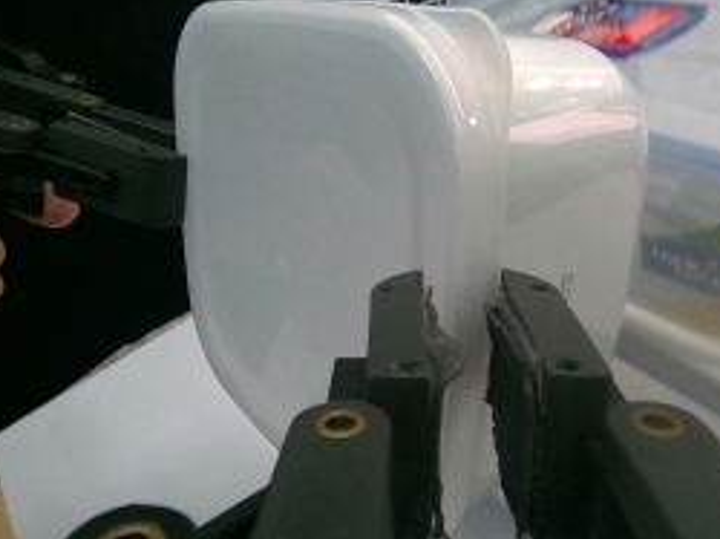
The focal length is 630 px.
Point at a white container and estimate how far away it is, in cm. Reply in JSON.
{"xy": [352, 122], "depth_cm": 12.9}
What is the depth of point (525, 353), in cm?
8.3
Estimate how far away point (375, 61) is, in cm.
11.3
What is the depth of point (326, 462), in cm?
6.3
